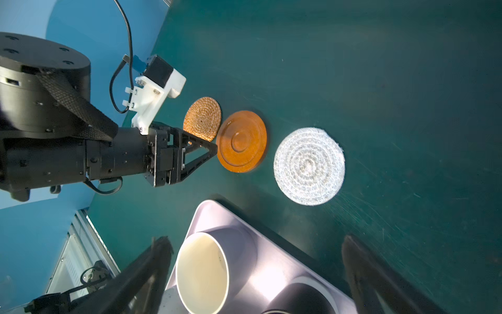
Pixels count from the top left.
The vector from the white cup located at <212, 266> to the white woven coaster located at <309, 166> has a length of 21 centimetres.
